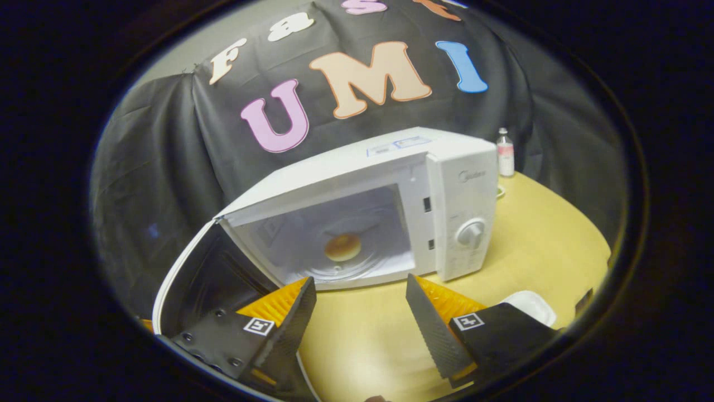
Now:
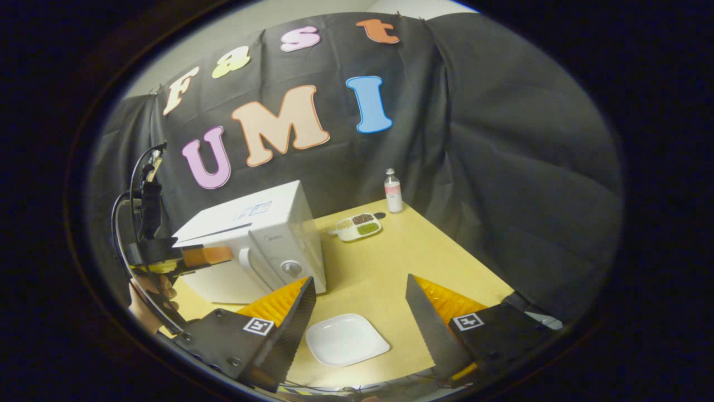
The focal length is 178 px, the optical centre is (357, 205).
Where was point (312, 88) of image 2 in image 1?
[402, 44]
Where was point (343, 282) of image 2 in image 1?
[493, 254]
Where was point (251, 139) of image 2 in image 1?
[339, 89]
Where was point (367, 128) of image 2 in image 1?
[467, 87]
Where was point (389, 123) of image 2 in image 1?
[485, 86]
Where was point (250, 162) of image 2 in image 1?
[338, 113]
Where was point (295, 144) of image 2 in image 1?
[394, 95]
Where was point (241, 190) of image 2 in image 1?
[325, 150]
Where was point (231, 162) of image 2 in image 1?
[309, 118]
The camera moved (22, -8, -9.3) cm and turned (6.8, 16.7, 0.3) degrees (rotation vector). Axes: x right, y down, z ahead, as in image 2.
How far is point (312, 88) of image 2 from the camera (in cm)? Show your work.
Same point in image 1: (402, 44)
Lens distortion: too large to triangulate
Depth ≈ 55.8 cm
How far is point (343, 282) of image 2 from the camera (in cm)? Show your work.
Same point in image 1: (493, 254)
Lens distortion: too large to triangulate
Depth ≈ 41.4 cm
